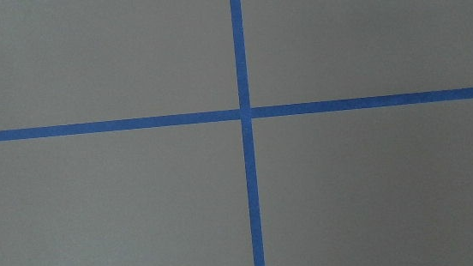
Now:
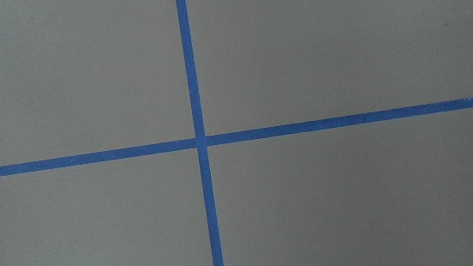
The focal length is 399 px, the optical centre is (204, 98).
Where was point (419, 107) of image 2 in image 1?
out of view
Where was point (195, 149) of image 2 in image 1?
[239, 121]
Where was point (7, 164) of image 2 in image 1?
[39, 126]
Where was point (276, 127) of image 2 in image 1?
[328, 102]
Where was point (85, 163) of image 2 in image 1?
[121, 129]
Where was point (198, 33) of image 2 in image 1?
out of view
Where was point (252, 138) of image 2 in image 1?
[301, 112]
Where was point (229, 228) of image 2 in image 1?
[270, 206]
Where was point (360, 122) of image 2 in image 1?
[420, 101]
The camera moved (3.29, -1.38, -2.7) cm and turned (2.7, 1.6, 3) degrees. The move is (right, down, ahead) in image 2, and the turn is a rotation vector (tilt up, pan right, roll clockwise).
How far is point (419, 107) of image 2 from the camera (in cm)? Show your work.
In image 1: out of view, so can't triangulate
Depth by eye ≈ 39.5 cm
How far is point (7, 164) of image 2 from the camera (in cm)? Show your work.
In image 1: (39, 126)
Lens distortion: small
Without the rotation = (39, 126) rotated by (-2.7, -1.6, -3) degrees = (27, 154)
Shift in x = 27 - 7 = 20 px
Pixels from centre = 27 - 204 = -177 px
Depth = (focal length × move right - pixels from centre × move ahead) / shift = (399 × 3.29 - (-177) × (-2.7)) / 20 = (1312.71 - 477.9) / 20 = 834.81 / 20 = 41.7 cm
